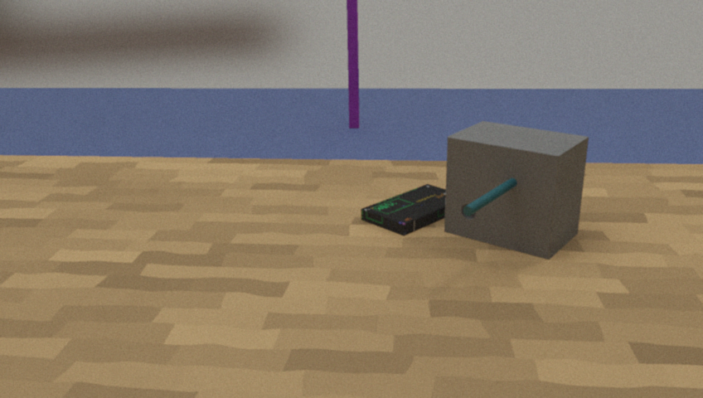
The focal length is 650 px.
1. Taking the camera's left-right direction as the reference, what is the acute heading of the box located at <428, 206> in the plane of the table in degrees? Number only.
44
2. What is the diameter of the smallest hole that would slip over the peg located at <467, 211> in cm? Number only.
0.7
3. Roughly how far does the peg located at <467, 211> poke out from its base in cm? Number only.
6.6
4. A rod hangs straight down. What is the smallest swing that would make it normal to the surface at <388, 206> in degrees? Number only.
0
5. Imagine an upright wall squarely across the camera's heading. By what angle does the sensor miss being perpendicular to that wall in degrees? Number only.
69
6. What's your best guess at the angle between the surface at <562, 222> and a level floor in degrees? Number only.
90
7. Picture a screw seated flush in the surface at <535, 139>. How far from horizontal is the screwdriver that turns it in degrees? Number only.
90
